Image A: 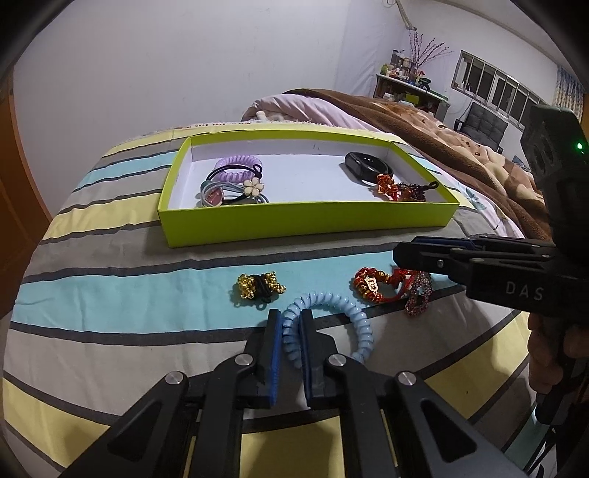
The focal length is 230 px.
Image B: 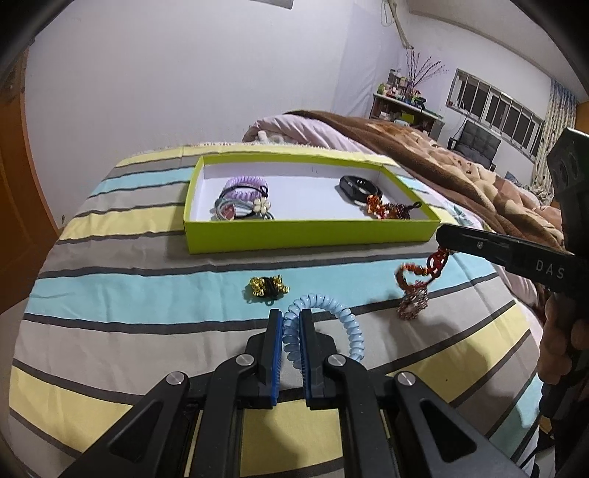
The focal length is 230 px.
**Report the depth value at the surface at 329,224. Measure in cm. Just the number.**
19.1

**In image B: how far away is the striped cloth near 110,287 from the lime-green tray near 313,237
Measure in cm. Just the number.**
18.4

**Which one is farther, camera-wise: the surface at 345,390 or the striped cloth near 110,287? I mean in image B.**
striped cloth near 110,287

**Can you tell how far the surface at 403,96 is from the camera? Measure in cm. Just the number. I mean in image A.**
174.8

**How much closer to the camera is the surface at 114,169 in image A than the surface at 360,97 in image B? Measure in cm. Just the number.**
152.0

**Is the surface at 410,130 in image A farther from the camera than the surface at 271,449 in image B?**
yes

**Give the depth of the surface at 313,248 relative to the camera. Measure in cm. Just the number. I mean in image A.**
16.8

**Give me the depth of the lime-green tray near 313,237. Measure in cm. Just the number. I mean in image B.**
19.9

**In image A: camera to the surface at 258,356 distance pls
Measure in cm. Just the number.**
8.3

